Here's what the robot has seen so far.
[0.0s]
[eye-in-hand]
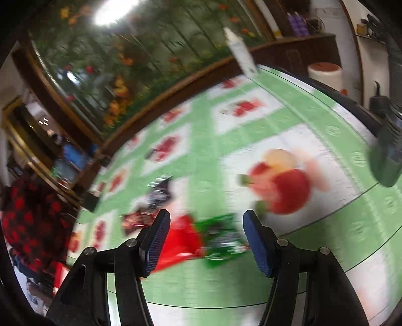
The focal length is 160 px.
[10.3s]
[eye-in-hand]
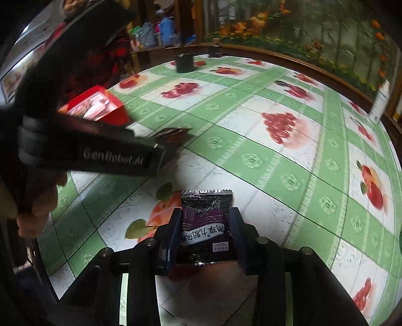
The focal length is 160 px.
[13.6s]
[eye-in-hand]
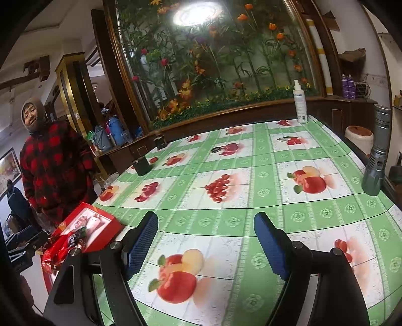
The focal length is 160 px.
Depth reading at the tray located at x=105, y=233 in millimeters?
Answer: 254 mm
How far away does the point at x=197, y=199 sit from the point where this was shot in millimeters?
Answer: 315 mm
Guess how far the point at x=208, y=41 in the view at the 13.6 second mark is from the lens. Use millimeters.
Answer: 983 mm
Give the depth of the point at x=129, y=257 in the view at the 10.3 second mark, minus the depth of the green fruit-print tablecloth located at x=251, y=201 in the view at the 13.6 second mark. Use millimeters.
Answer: -195 mm
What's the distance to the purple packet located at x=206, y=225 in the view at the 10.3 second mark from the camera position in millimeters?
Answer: 116 mm
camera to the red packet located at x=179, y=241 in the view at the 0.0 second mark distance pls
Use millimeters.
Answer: 160 mm
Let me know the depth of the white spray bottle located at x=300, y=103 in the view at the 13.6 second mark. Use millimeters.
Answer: 459 mm
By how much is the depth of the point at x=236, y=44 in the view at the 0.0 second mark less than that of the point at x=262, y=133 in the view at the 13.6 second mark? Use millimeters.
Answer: 206 mm
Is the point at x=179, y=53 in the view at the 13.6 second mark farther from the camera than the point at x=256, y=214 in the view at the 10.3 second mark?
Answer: yes
